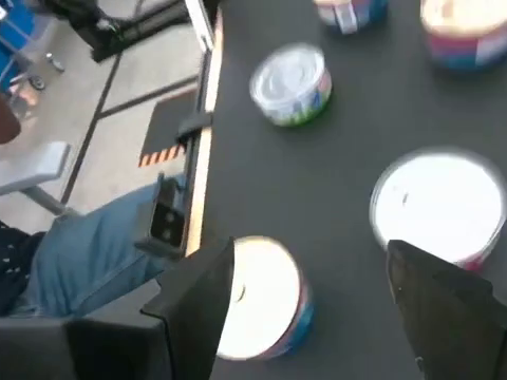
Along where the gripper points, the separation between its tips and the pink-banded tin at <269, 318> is 0.092 m.
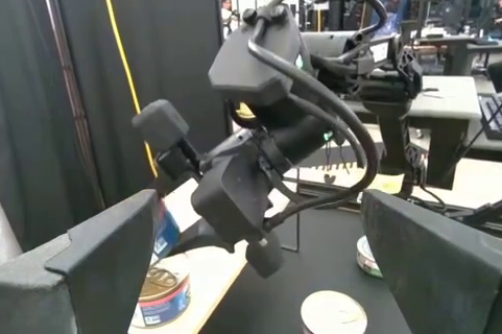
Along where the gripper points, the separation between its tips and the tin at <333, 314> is 0.269 m.
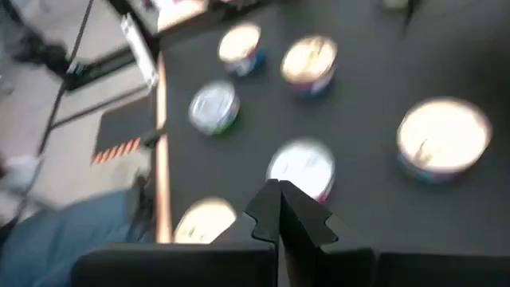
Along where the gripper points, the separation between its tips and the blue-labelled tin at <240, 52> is 0.426 m.
